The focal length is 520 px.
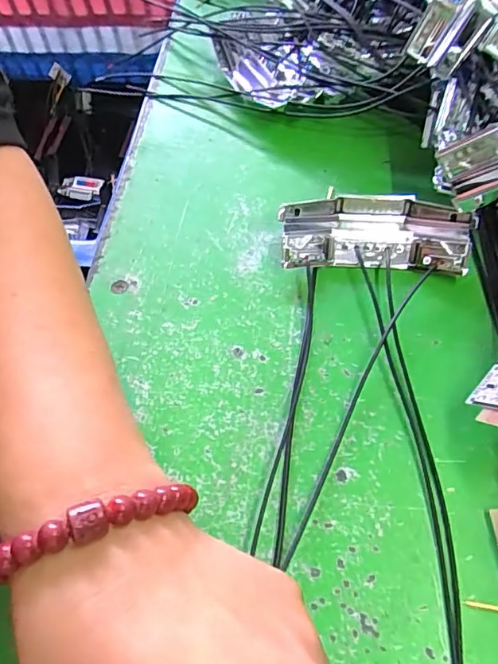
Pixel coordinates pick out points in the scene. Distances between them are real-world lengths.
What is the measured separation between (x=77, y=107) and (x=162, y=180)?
706mm

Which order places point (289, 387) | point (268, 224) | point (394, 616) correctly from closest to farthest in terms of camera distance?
point (394, 616) → point (289, 387) → point (268, 224)

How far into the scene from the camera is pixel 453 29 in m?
0.264

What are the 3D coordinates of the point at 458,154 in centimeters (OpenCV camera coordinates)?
(10.2, -8.6, 25.3)

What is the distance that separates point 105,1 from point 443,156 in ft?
2.434

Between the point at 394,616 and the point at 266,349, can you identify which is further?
the point at 266,349

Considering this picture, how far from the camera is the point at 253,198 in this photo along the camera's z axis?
1.032 ft

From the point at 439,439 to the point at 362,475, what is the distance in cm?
3.9

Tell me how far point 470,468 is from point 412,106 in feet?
0.644

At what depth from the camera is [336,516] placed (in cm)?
21.7

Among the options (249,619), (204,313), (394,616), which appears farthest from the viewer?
(204,313)

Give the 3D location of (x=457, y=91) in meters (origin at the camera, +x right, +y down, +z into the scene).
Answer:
(0.109, -0.126, 0.272)

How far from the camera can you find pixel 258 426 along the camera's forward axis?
0.787ft

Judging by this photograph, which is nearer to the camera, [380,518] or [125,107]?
[380,518]

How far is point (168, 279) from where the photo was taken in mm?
286

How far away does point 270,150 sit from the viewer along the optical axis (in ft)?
1.105

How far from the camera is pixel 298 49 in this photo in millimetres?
336

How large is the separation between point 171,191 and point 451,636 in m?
0.269

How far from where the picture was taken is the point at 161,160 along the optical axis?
1.115 ft

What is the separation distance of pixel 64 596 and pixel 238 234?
8.35 inches

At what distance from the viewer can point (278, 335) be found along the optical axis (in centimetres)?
26.4

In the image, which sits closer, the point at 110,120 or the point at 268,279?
the point at 268,279

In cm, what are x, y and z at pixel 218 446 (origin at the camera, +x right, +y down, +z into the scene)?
(-1.4, 5.2, 23.6)
